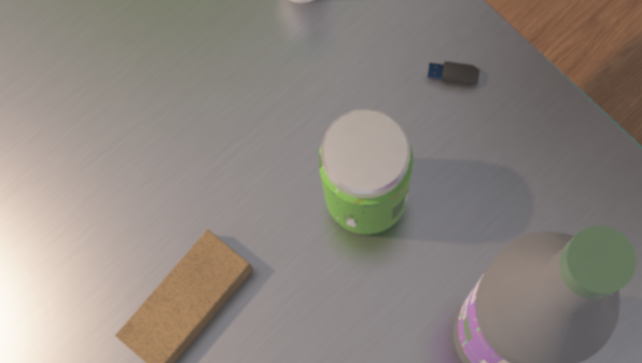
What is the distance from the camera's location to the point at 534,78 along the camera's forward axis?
2.408 ft

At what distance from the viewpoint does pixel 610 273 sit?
15.32 inches

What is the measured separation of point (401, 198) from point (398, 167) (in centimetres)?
5.0

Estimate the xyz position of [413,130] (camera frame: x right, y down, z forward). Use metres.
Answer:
(0.073, -0.040, 0.727)

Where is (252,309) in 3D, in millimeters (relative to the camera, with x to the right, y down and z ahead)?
(-52, 97, 696)

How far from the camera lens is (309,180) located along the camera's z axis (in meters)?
0.721

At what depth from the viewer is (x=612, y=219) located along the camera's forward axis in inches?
27.54

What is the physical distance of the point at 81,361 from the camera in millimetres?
692

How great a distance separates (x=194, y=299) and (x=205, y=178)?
0.102 m

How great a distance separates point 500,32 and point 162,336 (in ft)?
1.183

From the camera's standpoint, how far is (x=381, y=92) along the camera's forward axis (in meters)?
0.738

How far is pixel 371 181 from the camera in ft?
1.955

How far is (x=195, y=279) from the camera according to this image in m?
0.681

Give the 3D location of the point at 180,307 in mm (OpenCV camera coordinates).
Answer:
(-104, 93, 676)

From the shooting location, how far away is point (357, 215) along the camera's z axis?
2.121ft
